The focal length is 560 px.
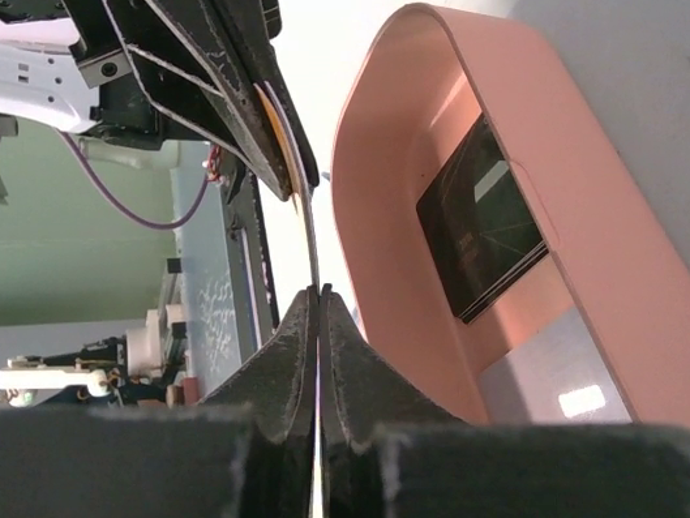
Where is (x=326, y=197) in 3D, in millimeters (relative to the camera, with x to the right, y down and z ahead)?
(-12, -38, 346)

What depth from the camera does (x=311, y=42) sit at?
1.234ft

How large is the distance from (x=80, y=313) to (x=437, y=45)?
2231 mm

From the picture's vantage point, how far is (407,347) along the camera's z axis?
0.211 metres

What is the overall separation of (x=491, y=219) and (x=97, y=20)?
157 millimetres

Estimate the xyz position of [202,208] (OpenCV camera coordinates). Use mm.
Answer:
(-201, -72, 786)

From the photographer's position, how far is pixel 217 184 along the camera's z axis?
2.201 ft

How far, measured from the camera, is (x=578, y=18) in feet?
0.552

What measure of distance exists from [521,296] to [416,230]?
0.063 metres

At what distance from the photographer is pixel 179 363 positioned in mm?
1049

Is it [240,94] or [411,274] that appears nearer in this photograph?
[240,94]

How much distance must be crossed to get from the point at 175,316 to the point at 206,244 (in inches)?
12.81

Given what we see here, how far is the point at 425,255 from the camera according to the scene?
0.774 ft

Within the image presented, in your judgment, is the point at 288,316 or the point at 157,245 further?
the point at 157,245

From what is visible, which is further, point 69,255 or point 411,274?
point 69,255

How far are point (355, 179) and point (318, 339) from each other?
5.39 inches

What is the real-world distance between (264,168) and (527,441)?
0.499ft

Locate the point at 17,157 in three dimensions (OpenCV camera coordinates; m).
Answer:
(-0.888, -0.276, 1.474)

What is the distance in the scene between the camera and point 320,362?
9.7 cm

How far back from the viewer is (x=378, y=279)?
222 millimetres

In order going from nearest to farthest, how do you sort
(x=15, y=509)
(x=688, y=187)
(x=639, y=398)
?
(x=15, y=509), (x=639, y=398), (x=688, y=187)

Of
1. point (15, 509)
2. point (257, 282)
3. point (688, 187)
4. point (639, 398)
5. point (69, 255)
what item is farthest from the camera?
point (69, 255)

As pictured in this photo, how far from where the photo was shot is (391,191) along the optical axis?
0.242m
